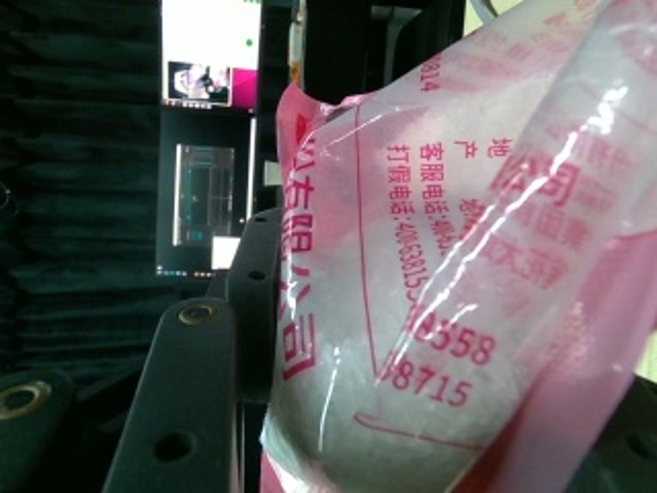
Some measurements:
Pixel (380, 19) vs pixel (101, 171): is the first one nearer the camera? Answer: Yes.
Pixel (633, 218) is less than 0.1 feet from camera, true? Answer: No.
So how far is pixel (101, 171) from pixel (72, 111) in feet? Answer: 0.9 feet.
Determine whether pixel (103, 257) is located at a distance greater than 3.4 feet from the camera. Answer: Yes.
From the camera, how far is pixel (118, 40) in feet? Answer: 6.2 feet.
Looking at this photo, what's the depth of pixel (269, 136) in feet? Answer: 5.8 feet.
